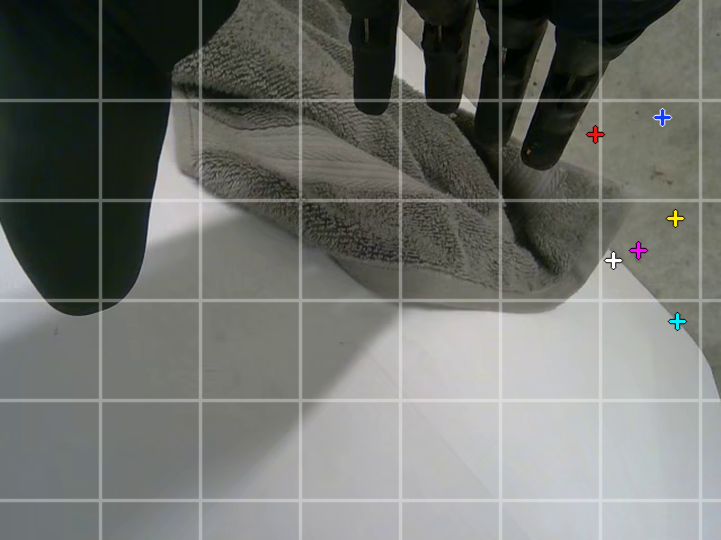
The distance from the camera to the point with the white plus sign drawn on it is sixty-one centimetres.
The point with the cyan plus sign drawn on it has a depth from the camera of sixty-two centimetres.
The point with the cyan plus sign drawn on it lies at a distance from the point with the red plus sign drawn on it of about twenty-nine centimetres.
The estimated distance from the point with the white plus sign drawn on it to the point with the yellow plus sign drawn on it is nine centimetres.
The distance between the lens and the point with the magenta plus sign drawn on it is sixty-two centimetres.
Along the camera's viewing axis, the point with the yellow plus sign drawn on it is fifty-nine centimetres out.
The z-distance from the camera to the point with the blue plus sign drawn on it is fifty-six centimetres.
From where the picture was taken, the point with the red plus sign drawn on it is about sixty centimetres away.
